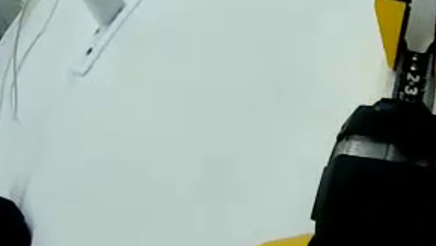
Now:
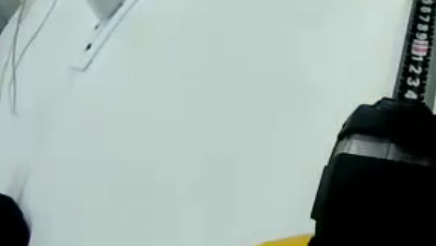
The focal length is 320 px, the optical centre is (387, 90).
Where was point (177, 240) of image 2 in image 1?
[178, 243]
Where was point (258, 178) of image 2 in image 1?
[258, 181]
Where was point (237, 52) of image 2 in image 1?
[237, 56]
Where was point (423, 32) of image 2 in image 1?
moved
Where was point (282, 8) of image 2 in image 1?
[281, 12]
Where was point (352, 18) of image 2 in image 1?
[350, 22]
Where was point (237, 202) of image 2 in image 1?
[237, 205]
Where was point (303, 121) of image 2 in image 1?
[303, 124]
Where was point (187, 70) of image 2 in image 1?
[187, 74]
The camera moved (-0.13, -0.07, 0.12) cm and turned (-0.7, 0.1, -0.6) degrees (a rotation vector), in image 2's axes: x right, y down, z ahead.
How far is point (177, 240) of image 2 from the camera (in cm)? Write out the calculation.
In image 1: (178, 243)
Lens distortion: too large to triangulate
Estimated depth ~ 15.6 cm
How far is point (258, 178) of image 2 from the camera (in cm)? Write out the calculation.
In image 1: (258, 181)
Lens distortion: too large to triangulate
Estimated depth ~ 18.5 cm
